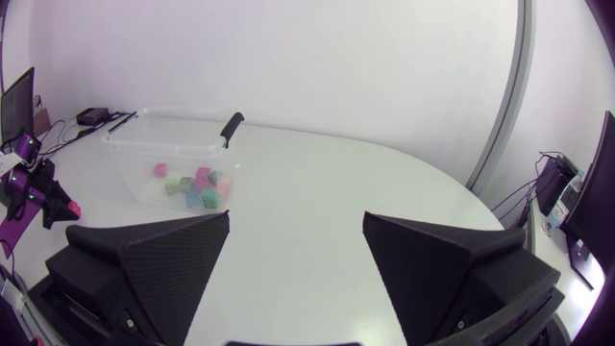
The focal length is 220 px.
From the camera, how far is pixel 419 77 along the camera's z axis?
0.64m

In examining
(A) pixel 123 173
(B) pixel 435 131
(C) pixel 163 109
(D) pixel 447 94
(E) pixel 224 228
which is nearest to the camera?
(E) pixel 224 228

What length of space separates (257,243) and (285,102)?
52.1 centimetres

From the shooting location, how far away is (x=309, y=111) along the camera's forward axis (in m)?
0.76

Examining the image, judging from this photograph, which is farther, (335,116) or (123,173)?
(335,116)

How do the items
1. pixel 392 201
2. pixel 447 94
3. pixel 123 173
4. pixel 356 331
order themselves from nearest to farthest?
pixel 356 331 → pixel 123 173 → pixel 392 201 → pixel 447 94

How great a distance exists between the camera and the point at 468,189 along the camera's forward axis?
0.60 m

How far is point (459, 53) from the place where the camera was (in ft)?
1.81

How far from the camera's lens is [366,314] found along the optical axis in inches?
10.80

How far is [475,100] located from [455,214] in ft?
1.62

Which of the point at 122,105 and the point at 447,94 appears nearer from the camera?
the point at 447,94

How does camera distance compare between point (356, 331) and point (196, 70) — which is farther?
point (196, 70)

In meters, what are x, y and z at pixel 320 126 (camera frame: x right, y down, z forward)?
(0.079, -0.130, 0.789)

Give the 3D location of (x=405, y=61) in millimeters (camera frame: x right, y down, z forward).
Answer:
(356, -339, 616)

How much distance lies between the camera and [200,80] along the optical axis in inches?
28.93

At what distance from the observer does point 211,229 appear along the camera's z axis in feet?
0.27

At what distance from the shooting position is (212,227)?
3.30 inches

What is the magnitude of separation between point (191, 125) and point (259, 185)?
22.1cm

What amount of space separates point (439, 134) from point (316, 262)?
71.0 centimetres

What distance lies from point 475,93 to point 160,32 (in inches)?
49.59

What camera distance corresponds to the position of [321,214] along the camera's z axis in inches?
18.10

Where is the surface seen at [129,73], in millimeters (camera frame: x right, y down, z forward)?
(-789, -411, 727)

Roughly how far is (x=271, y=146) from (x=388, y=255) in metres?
0.63
